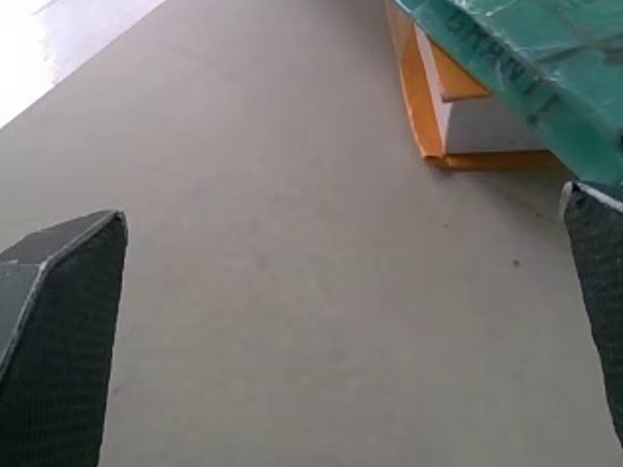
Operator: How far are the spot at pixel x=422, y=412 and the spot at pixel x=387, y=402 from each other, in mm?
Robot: 7 millimetres
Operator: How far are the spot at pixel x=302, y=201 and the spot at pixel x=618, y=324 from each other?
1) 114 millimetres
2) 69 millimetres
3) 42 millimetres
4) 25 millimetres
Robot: 1)
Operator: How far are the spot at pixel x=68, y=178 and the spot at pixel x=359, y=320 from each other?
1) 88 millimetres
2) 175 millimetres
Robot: 1)
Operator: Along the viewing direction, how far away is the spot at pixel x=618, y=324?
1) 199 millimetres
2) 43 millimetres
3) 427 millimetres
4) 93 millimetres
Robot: 4)
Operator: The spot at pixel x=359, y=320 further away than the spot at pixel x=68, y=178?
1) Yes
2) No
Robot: 2)
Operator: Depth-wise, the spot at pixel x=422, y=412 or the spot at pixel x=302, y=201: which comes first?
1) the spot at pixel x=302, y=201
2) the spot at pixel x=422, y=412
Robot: 2)
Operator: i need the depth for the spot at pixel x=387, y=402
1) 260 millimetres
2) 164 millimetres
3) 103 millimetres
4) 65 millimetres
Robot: 2)
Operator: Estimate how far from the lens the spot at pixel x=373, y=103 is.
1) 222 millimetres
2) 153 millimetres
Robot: 1)
